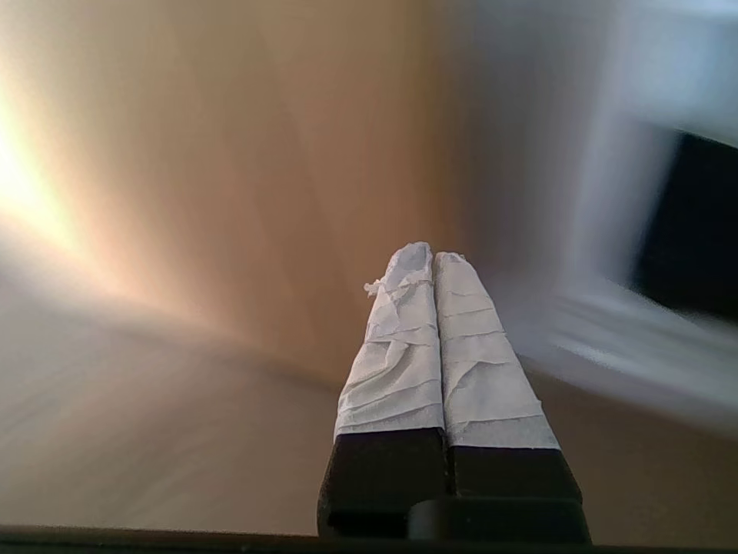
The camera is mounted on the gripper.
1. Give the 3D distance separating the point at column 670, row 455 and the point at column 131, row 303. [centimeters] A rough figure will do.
Roughly 105 centimeters.
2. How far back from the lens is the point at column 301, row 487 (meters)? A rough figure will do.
Roughly 0.75 meters.
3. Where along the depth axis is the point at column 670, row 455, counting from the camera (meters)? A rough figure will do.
Roughly 0.68 meters.
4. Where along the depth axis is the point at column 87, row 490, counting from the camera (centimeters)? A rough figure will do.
Roughly 81 centimeters.
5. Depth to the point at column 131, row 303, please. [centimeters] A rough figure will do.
Roughly 110 centimeters.
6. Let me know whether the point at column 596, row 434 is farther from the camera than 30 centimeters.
Yes.
